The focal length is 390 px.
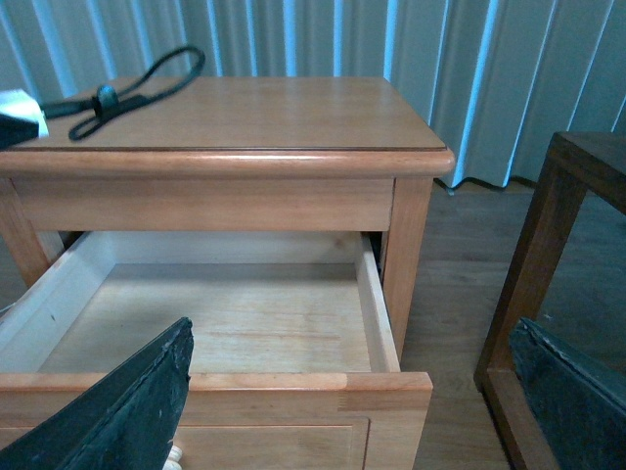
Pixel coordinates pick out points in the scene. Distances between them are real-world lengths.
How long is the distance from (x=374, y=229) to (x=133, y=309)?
30.5cm

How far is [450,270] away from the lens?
3.613 ft

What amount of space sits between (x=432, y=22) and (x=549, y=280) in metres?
1.043

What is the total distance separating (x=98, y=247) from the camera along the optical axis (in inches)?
19.80

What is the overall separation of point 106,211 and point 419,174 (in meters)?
0.315

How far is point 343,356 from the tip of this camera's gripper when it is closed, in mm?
331

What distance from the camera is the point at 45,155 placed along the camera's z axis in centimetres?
35.7

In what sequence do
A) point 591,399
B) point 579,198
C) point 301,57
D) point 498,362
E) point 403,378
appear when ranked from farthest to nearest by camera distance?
point 301,57 > point 498,362 > point 579,198 > point 403,378 > point 591,399

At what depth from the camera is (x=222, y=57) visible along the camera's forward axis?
131.4 centimetres

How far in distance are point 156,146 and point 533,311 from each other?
2.012ft

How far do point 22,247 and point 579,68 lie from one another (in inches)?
65.27

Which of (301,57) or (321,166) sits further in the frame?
(301,57)

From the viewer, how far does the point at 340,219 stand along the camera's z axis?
1.331 feet

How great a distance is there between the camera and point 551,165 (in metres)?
0.506

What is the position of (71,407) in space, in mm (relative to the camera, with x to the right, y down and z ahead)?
(-42, 29, 67)

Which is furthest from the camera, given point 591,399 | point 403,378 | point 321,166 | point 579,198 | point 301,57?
point 301,57

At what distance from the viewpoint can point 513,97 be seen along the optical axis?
4.663ft

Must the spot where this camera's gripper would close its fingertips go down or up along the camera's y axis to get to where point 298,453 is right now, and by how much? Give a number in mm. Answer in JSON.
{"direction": "down", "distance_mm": 138}

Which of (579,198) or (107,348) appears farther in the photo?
(579,198)

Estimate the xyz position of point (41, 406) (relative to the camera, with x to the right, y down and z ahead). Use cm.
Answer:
(-18.6, 11.4, 26.4)

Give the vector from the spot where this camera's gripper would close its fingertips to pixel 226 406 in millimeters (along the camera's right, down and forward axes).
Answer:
(-66, 90, 160)

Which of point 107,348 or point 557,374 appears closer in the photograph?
point 557,374

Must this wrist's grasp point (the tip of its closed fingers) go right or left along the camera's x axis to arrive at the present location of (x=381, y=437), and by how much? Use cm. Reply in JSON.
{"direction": "right", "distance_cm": 4.1}

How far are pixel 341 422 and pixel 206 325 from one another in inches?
9.23

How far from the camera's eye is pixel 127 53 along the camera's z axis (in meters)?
1.268

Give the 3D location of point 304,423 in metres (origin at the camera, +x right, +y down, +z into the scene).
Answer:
(-0.006, 0.128, 0.270)

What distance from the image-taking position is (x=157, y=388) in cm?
8.0
